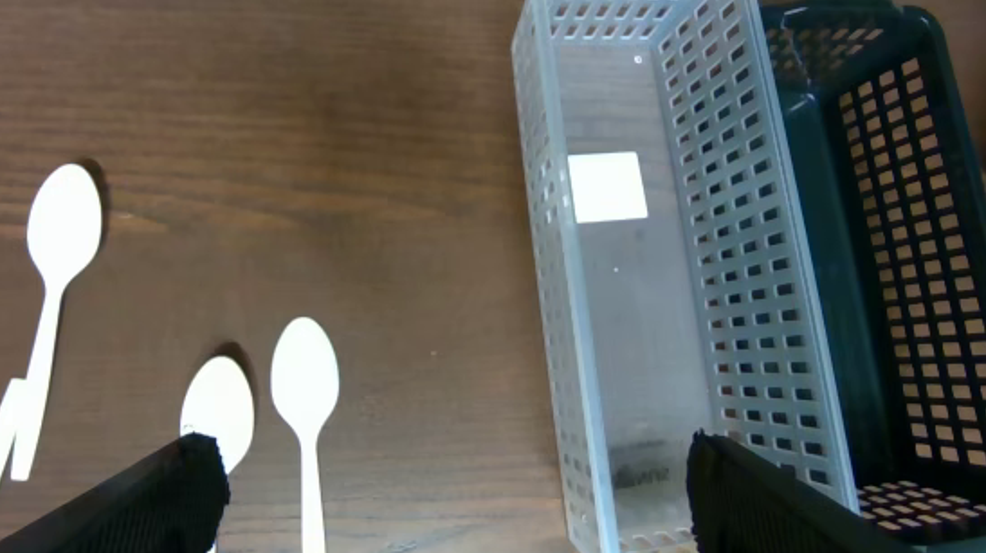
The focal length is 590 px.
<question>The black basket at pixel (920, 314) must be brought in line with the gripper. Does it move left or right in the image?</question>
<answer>Left</answer>
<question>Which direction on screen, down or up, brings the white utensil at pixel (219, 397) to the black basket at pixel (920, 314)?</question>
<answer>Up</answer>
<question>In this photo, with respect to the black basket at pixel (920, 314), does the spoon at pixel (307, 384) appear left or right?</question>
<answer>Left</answer>
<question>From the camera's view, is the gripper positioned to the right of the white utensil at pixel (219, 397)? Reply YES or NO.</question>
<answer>YES</answer>
